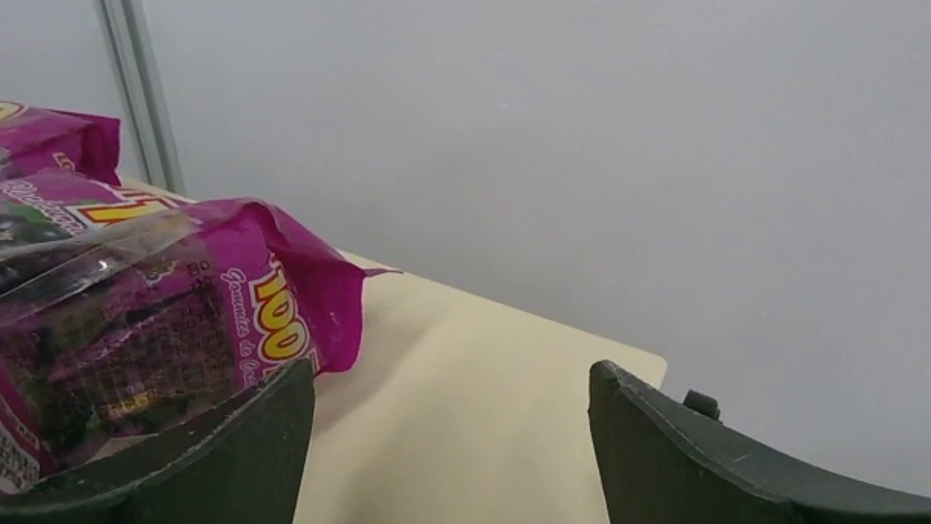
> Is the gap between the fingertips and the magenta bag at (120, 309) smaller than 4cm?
No.
